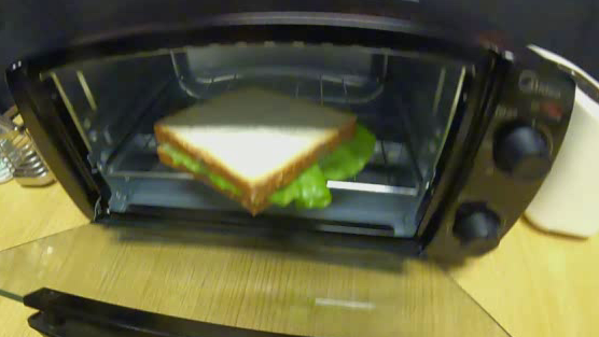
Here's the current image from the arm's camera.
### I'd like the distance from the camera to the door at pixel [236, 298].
23.4cm, roughly.

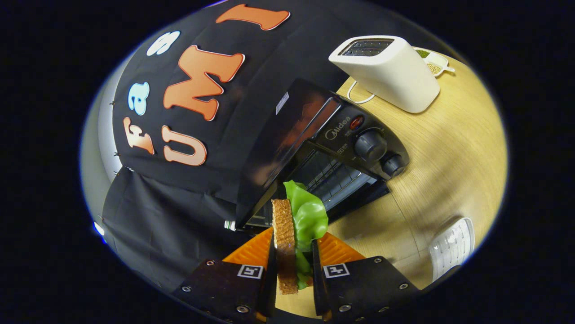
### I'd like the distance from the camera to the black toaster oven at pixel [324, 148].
13.0cm, roughly.

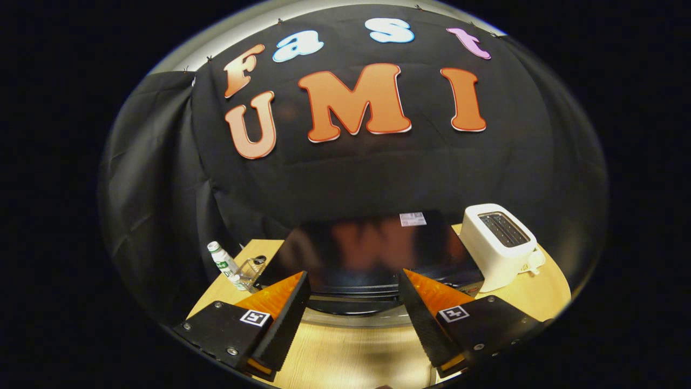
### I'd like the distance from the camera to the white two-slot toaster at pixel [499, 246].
23.2cm, roughly.

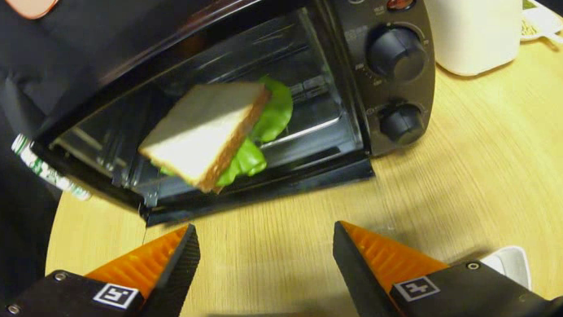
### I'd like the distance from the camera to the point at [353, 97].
15.1cm, roughly.

